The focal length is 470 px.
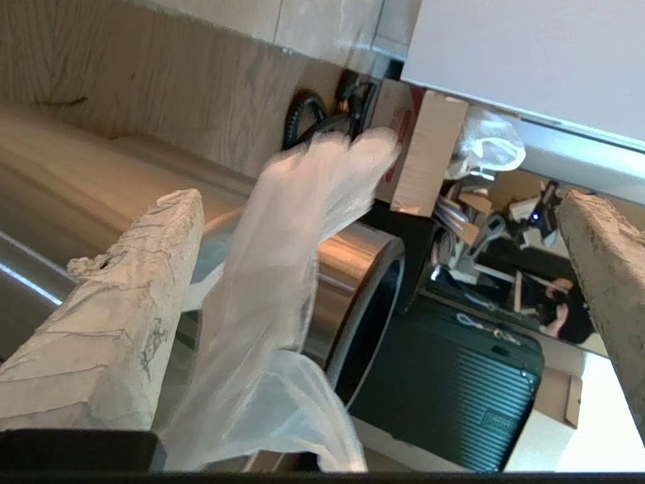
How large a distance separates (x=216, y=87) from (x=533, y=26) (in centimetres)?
62.3

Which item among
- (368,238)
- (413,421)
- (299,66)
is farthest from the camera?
(413,421)

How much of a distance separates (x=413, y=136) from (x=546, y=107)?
0.335 metres

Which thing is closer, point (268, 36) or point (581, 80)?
point (268, 36)

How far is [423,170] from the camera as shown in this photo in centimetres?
116.9

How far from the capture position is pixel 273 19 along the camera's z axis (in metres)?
0.678

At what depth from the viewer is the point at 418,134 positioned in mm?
1136

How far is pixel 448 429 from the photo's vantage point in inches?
58.24

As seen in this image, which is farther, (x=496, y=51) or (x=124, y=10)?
(x=496, y=51)

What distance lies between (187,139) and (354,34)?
20.38 inches

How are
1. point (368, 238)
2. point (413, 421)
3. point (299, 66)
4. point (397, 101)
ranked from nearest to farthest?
point (368, 238), point (299, 66), point (397, 101), point (413, 421)

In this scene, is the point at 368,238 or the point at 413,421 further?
the point at 413,421

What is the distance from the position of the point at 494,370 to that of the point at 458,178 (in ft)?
1.904

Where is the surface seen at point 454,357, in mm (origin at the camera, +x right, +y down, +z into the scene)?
(407, 355, 1424)

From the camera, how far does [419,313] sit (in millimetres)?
1476

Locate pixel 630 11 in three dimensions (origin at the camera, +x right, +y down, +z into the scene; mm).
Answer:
(540, -405, 784)

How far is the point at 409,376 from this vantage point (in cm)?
150.2

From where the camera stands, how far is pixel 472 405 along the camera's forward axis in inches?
56.12

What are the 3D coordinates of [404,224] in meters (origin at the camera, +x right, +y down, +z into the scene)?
(0.222, -0.047, 1.251)

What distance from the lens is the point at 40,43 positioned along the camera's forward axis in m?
0.391

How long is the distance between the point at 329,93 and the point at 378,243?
610 mm

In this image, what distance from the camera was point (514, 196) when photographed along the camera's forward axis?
317.2 centimetres

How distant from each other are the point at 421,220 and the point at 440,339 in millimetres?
417
